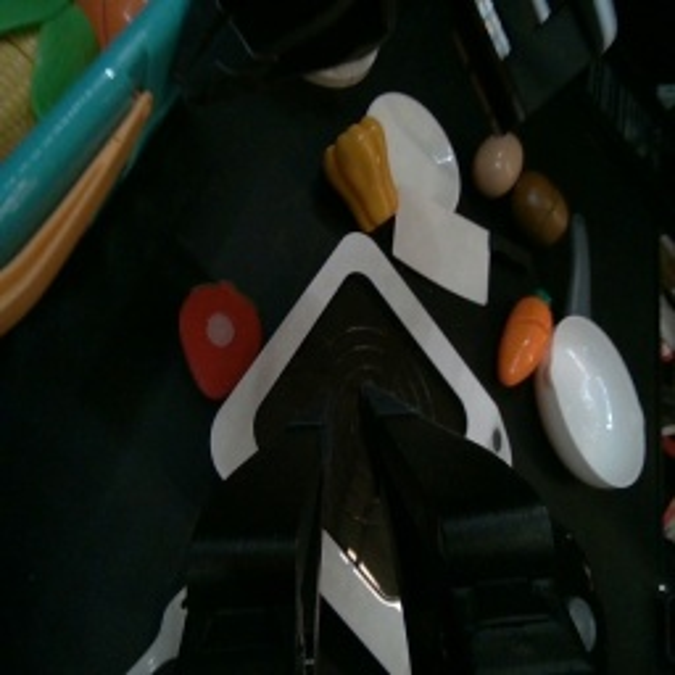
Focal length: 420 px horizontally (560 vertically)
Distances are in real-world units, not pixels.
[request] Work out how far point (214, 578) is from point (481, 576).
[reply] ~0.045m
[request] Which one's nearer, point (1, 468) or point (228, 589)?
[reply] Point (228, 589)
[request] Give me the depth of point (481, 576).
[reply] ~0.070m
